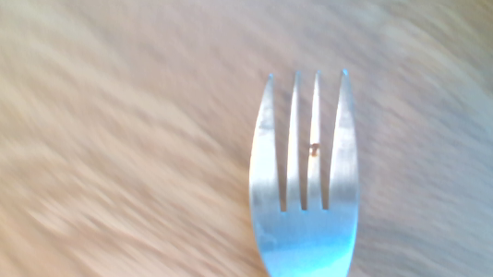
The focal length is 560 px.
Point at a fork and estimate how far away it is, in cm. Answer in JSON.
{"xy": [305, 246], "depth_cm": 15.4}
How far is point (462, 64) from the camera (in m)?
0.163
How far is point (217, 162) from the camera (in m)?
0.164
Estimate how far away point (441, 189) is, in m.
0.161
